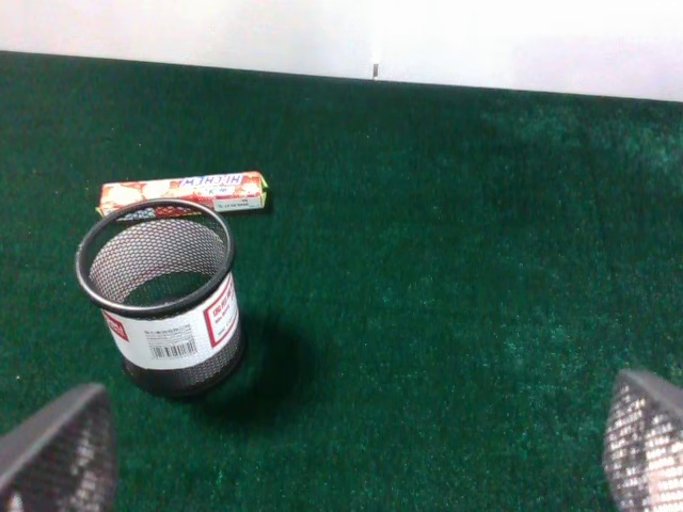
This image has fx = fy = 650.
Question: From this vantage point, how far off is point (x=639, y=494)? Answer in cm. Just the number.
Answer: 11.9

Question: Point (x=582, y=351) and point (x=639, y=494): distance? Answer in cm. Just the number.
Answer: 34.9

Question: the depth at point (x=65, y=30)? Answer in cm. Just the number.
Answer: 66.9

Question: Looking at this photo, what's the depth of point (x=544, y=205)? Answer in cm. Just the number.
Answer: 54.7

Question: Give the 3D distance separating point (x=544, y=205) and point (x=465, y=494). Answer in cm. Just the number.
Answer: 26.4

